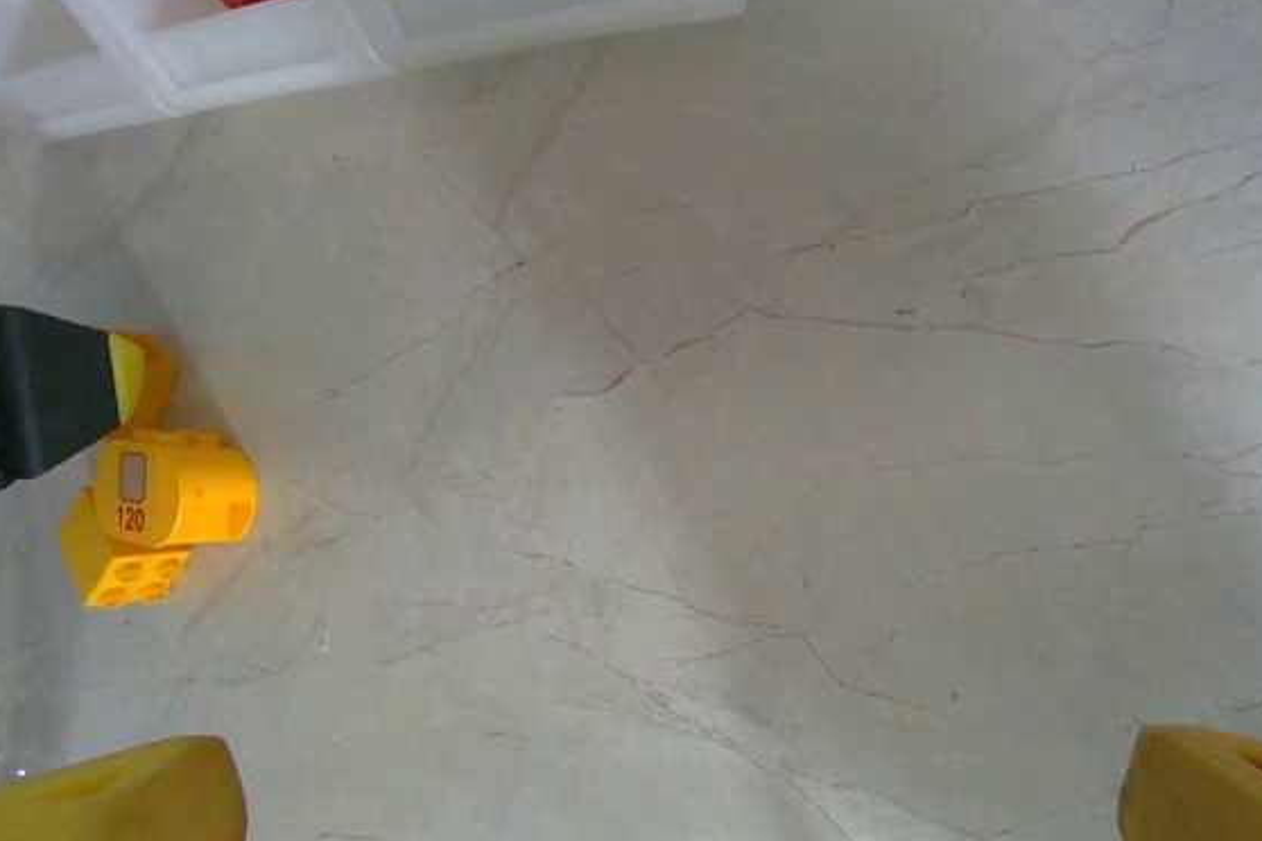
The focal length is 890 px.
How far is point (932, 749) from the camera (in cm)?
21.0
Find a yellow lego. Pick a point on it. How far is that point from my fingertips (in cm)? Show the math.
Where the fingertips would meet: pixel (679, 781), depth ~ 9.3 cm
Yellow lego: pixel (116, 573), depth ~ 35.4 cm
Ahead = object depth - fingertip depth = 35.4 - 9.3 = 26.1 cm
Right of the fingertips ~ -22.2 cm
Down from the fingertips ~ 1.6 cm
Distance = sqrt(ahead**2 + right**2 + down**2) = sqrt(26.1**2 + (-22.2)**2 + 1.6**2) = 34.3 cm
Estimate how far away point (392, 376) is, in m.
0.31
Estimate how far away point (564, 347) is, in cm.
27.1
